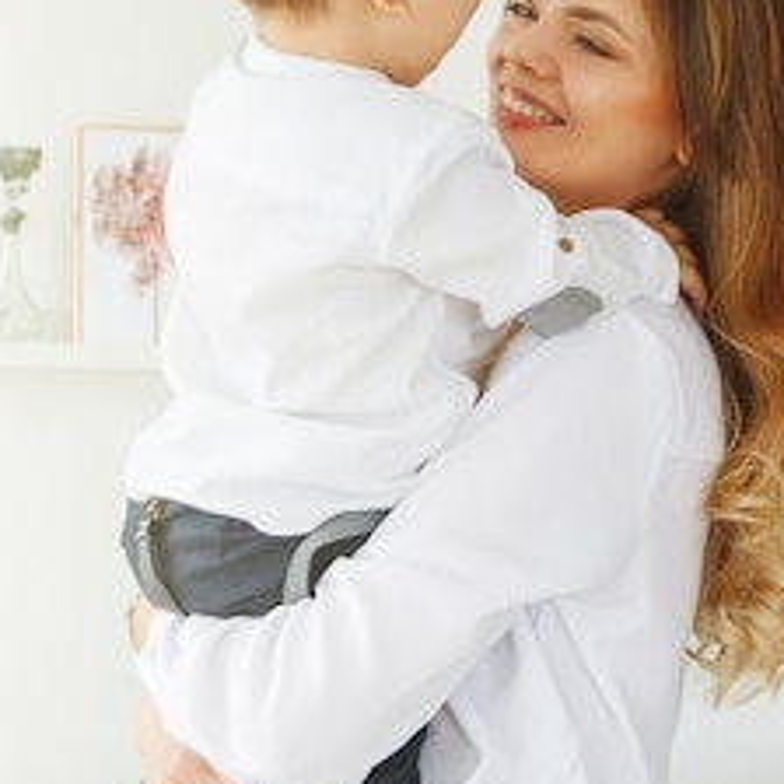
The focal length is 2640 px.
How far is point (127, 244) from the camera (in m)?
3.357
